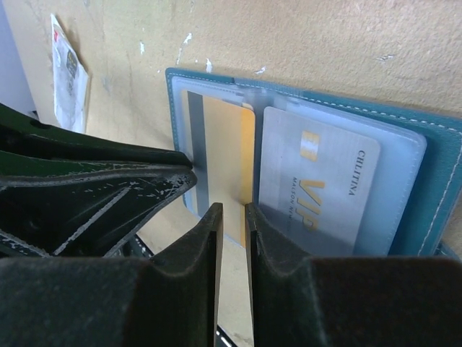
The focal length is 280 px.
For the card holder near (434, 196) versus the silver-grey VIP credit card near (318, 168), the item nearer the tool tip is the silver-grey VIP credit card.
